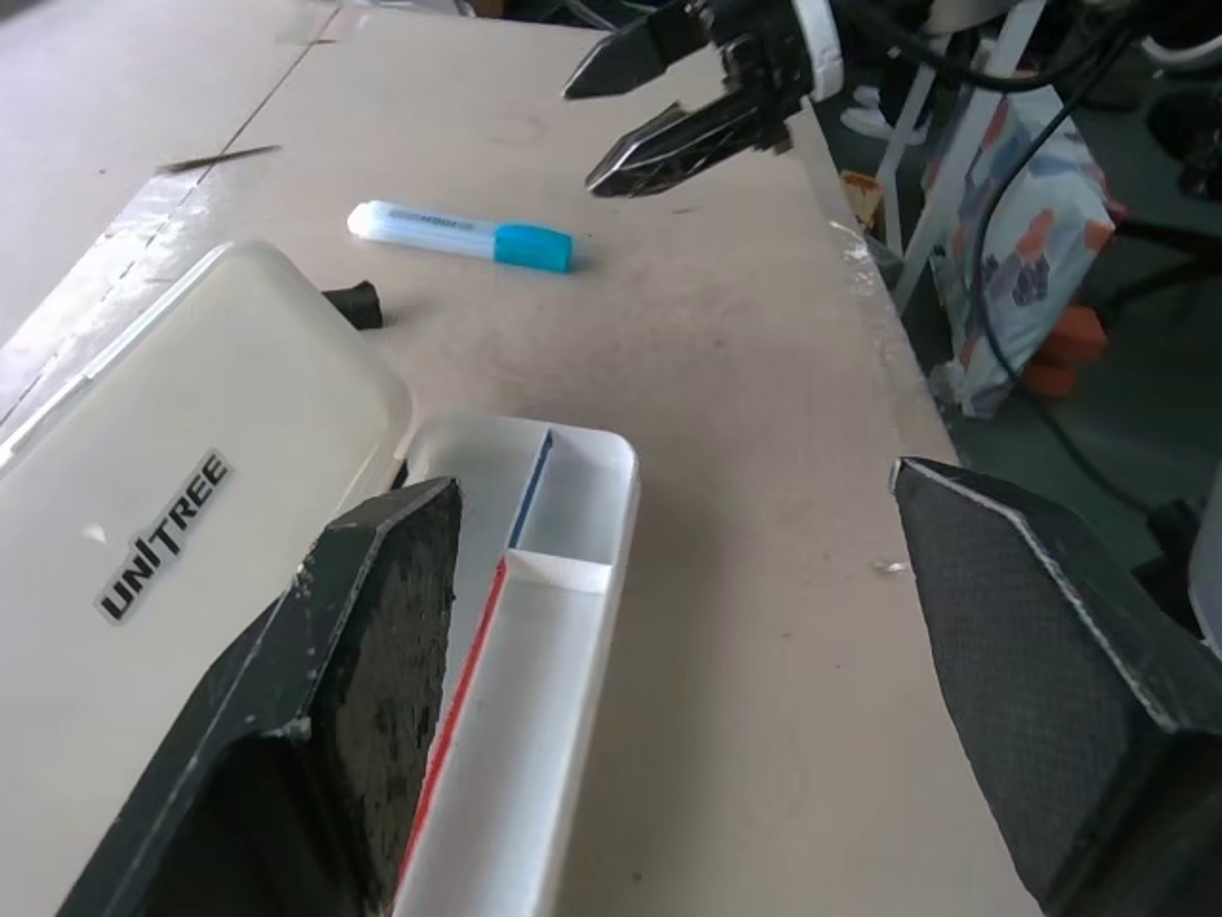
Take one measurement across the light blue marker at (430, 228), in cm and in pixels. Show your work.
True size ~ 11.7 cm
Edges: (350, 215), (571, 253)
Size in the image = sqrt((571 - 350)**2 + (253 - 215)**2) = 224 px
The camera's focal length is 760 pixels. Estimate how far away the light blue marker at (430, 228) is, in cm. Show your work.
Depth = focal length * true size / size in the image = 760 * 11.7 / 224 = 39.7 cm
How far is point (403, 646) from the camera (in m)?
0.08
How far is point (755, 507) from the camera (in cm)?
28.9
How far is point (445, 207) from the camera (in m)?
0.41
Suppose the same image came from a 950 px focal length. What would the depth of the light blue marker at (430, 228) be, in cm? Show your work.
Depth = focal length * true size / size in the image = 950 * 11.7 / 224 = 49.6 cm
